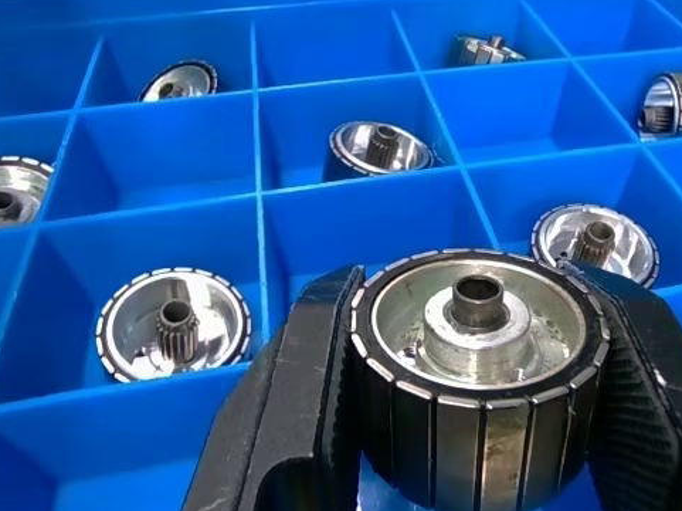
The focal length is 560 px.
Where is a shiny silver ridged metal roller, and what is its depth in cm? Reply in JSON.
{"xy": [482, 347], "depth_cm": 6.9}
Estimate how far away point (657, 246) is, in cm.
15.7
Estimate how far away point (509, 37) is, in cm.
21.7
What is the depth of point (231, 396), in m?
0.06
